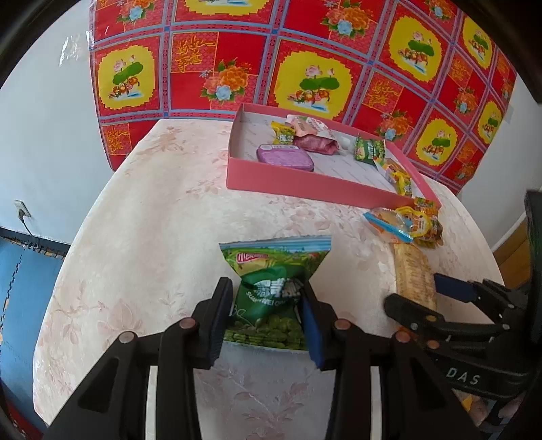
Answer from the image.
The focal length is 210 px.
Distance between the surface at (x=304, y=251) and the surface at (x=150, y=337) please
roughly 8.2 cm
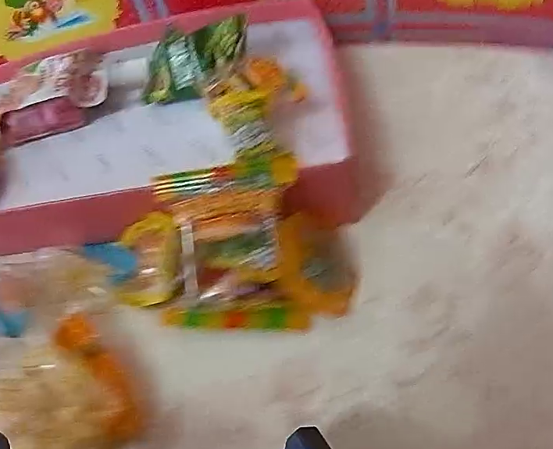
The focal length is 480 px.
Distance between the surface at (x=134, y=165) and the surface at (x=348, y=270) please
roughly 12.5 cm
